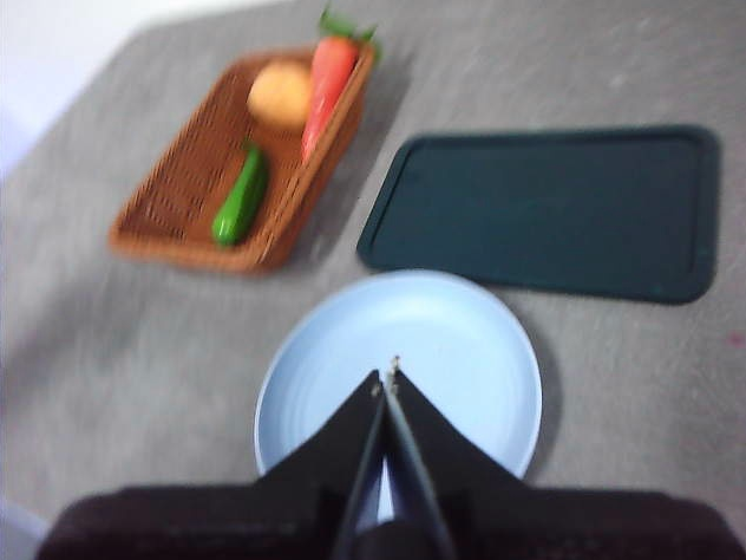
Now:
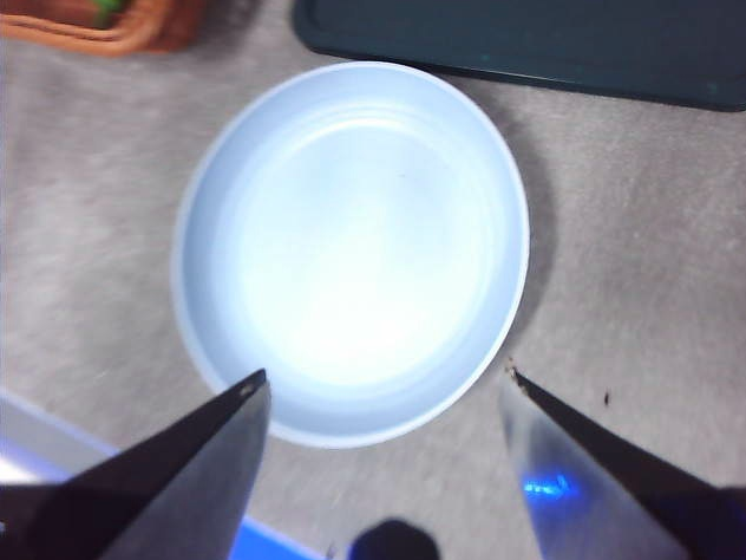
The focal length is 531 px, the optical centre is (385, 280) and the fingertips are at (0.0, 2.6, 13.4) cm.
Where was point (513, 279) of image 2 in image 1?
[532, 414]
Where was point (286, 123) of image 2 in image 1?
[352, 313]
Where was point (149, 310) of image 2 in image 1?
[219, 459]
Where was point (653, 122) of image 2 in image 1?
[622, 312]
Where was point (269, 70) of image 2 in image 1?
[339, 282]
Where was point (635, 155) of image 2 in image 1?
[613, 333]
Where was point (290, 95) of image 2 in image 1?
[358, 293]
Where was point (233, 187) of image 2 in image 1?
[306, 359]
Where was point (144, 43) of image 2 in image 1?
[253, 264]
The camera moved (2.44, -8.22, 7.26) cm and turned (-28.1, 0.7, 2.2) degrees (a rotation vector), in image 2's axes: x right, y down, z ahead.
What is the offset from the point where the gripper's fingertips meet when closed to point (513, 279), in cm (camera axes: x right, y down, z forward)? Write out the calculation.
Match in image 1: (532, 414)
Lens distortion: small
With the camera's turn undone = (532, 414) rotated by (28.1, -0.7, -2.2) degrees = (525, 143)
Shift in y = 143 − 279 = -136 px
Pixels from centre = 143 − 280 = -137 px
Depth = (focal length × move down − pixels from centre × move ahead) / shift = (531 × (-8.22) − (-137) × 7.26) / (-136) = (-4364.82 − (-994.62)) / (-136) = -3370.2 / (-136) = 24.8 cm
Right of the camera = (x − centre x) × depth / focal length = (513 − 385) × 24.8 / 531 = 6.0 cm
Down from the camera = (y − centre y) × depth / focal length = (279 − 280) × 24.8 / 531 = 0.0 cm
Offset = (right, down, depth) − fingertips = (6.0, 0.0, 24.8) − (0.0, 2.6, 13.4) = (6.0, -2.6, 11.4) cm
Would the fingertips close on that exact spot? no
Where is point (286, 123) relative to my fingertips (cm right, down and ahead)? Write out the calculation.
Match in image 1: (352, 313)
Lens distortion: small
With the camera's turn undone = (352, 313) rotated by (28.1, -0.7, -2.2) degrees = (338, 39)
Shift in y = 39 − 123 = -84 px
Pixels from centre = 39 − 280 = -241 px
Depth = (focal length × move down − pixels from centre × move ahead) / shift = (531 × (-8.22) − (-241) × 7.26) / (-84) = (-4364.82 − (-1749.66)) / (-84) = -2615.16 / (-84) = 31.1 cm
Right of the camera = (x − centre x) × depth / focal length = (286 − 385) × 31.1 / 531 = -5.8 cm
Down from the camera = (y − centre y) × depth / focal length = (123 − 280) × 31.1 / 531 = -9.2 cm
Offset = (right, down, depth) − fingertips = (-5.8, -9.2, 31.1) − (0.0, 2.6, 13.4) = (-5.8, -11.8, 17.7) cm
Would the fingertips close on that exact spot? no
